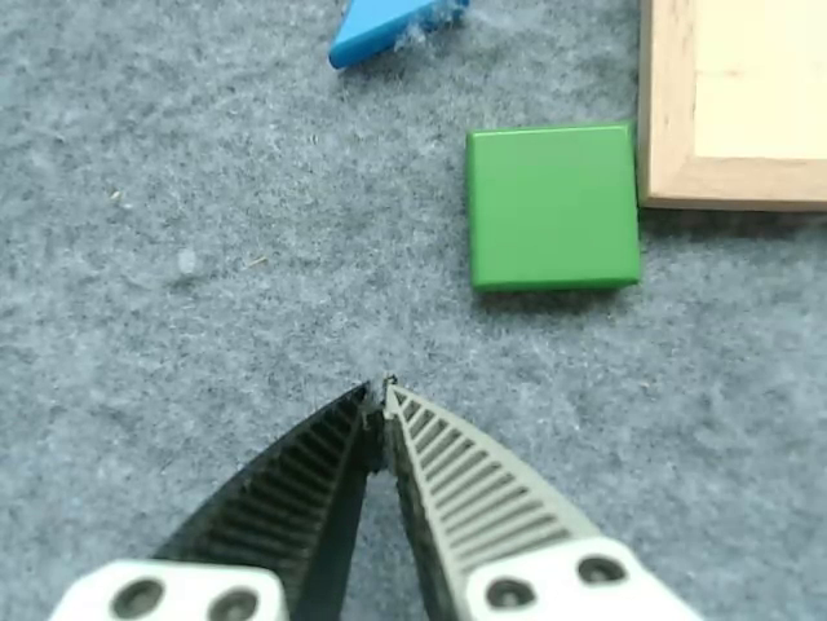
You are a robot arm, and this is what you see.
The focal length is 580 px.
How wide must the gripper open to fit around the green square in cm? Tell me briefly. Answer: Something like 3.6 centimeters.
